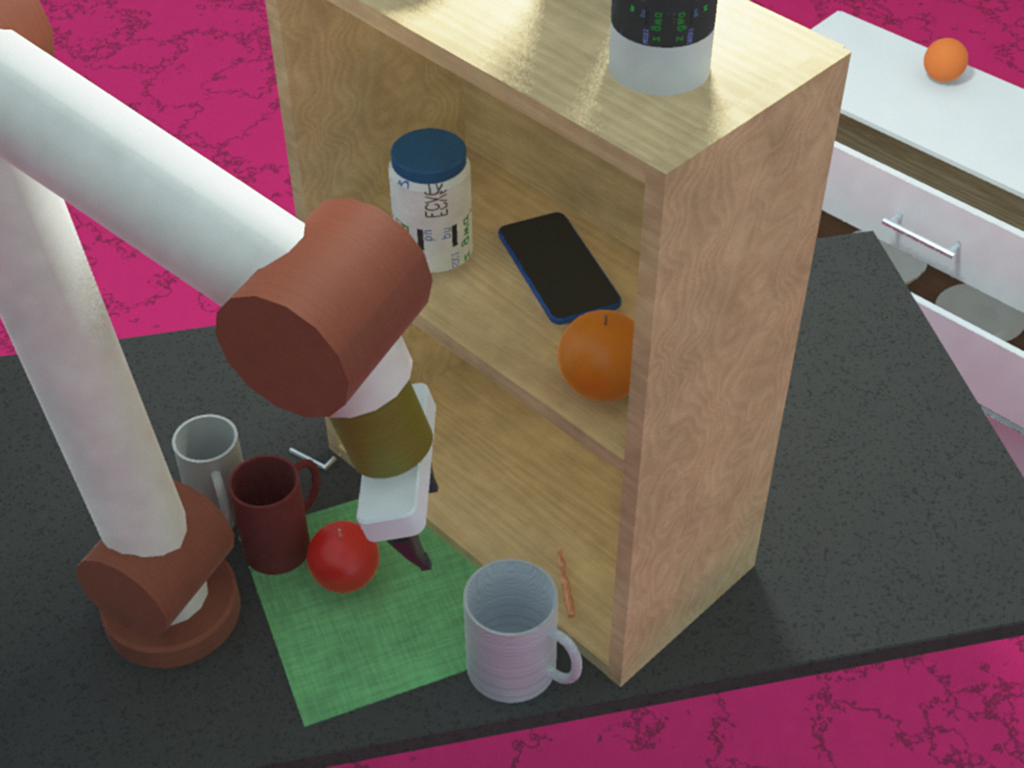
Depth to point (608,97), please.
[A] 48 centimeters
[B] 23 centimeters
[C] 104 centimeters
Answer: [C]
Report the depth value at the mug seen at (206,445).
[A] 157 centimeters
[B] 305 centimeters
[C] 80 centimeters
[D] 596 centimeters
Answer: [A]
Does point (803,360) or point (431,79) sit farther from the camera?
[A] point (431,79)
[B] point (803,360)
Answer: [B]
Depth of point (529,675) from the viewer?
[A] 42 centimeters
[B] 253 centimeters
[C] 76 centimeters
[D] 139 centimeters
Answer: [D]
